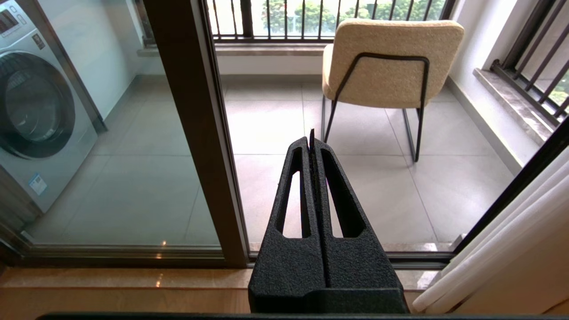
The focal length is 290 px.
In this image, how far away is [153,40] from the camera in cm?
48.0

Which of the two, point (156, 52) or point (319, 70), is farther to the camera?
point (319, 70)

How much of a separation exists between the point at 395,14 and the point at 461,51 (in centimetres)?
54.3

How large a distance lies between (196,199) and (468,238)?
986 millimetres

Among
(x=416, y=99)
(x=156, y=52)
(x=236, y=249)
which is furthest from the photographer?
(x=416, y=99)

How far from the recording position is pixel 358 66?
49.98 inches

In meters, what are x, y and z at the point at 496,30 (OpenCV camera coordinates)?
(1.271, -0.811, 1.687)

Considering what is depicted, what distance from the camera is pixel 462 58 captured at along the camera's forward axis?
2.06 metres

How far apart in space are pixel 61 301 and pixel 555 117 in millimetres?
2287

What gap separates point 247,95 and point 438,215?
1495 millimetres

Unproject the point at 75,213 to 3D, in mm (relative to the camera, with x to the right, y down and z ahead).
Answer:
(-670, 152, 923)

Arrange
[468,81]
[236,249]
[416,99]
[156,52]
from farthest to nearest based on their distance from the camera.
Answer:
[468,81] > [416,99] > [236,249] > [156,52]

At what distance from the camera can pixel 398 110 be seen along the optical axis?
6.565 ft

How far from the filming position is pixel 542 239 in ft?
2.05

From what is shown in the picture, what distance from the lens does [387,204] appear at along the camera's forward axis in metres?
1.43

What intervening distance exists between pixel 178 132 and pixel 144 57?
0.18m

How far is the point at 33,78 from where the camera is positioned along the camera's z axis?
21.78 inches

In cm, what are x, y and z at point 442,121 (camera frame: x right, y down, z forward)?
(105.9, -30.0, 190.6)

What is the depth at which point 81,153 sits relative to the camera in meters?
0.71

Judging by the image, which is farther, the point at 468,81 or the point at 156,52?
the point at 468,81

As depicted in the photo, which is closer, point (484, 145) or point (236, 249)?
point (236, 249)

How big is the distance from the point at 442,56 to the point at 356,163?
2.281ft

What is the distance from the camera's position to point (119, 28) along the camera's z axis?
0.48 metres
